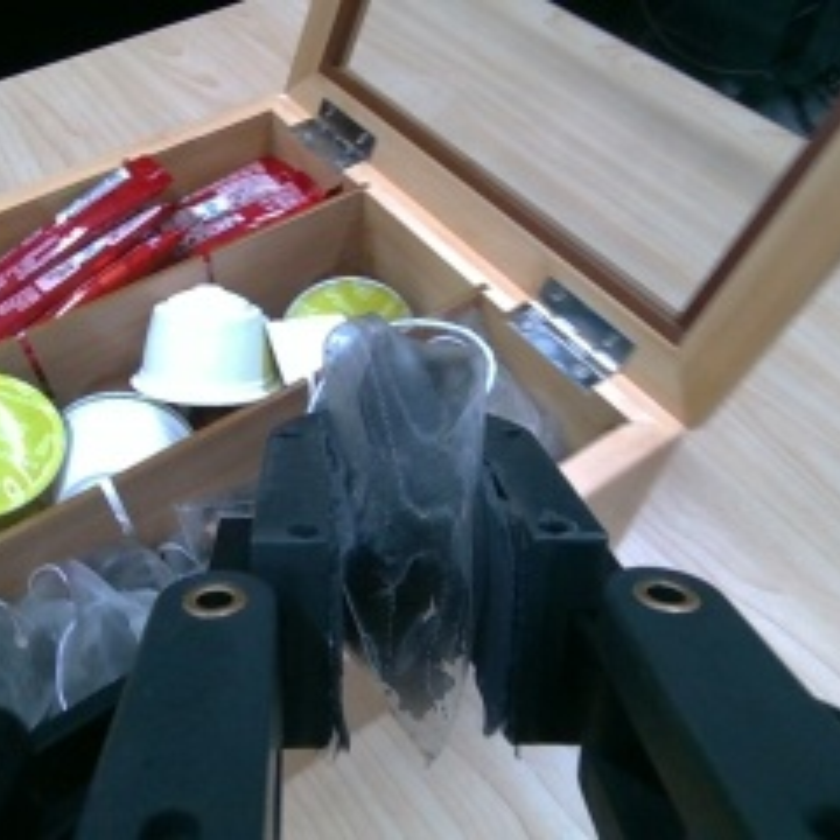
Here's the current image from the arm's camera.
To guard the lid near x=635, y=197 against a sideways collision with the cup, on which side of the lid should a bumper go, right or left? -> Left.
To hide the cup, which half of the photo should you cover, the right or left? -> Left.
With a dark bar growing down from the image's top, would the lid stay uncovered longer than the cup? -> No.
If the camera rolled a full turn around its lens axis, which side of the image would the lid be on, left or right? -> Right.
